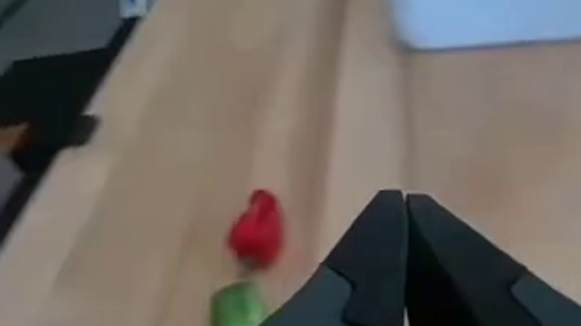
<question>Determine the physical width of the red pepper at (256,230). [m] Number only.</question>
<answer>0.025</answer>
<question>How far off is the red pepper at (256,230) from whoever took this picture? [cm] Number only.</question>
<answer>27.6</answer>
